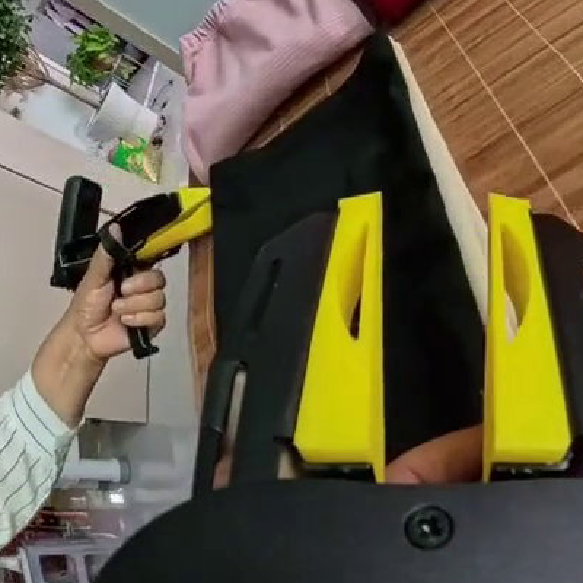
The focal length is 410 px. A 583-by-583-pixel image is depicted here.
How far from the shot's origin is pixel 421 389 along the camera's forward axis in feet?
0.775

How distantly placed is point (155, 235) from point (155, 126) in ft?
8.139

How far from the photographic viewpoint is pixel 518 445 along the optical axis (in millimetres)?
57

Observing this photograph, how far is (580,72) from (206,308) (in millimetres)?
402

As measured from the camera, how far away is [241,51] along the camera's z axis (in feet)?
1.468

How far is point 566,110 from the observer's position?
18.7 cm

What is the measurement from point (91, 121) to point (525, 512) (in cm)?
299.8

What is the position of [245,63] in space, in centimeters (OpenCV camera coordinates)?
(-6.8, -25.3, 42.9)

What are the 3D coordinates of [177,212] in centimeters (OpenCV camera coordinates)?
(-12.0, -7.6, 41.8)

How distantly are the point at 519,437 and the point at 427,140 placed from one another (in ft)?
0.744

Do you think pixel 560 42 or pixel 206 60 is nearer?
pixel 560 42

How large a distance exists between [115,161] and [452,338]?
94.40 inches

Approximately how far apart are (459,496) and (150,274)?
416 millimetres

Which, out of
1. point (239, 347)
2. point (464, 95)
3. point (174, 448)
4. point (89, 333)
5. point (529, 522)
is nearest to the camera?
point (529, 522)

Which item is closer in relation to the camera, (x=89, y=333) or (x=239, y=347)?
(x=239, y=347)

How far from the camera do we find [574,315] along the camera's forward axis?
68 millimetres

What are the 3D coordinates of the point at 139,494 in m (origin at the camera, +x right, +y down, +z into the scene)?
(-0.746, 0.915, 1.775)

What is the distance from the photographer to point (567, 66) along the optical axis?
0.188 metres

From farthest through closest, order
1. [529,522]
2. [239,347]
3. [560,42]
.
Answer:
[560,42]
[239,347]
[529,522]

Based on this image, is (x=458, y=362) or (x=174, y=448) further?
(x=174, y=448)

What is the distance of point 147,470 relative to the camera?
1.772 meters

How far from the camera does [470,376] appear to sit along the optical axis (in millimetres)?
209

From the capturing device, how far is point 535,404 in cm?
6.0
